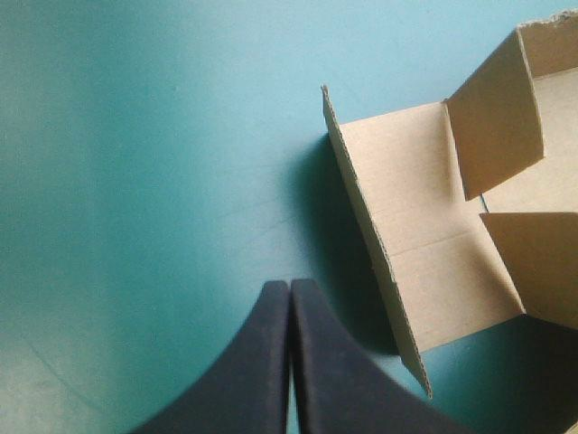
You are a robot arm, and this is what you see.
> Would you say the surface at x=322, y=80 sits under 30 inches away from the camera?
yes
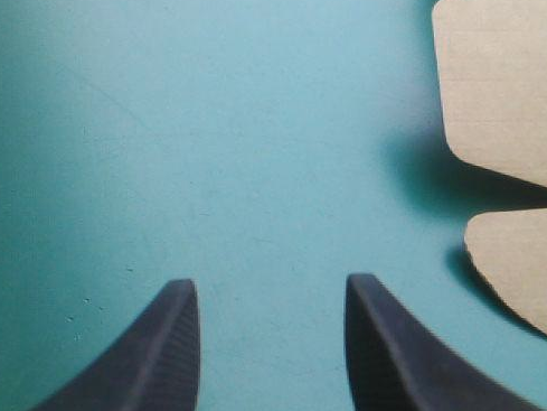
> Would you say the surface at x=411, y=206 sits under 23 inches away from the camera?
yes
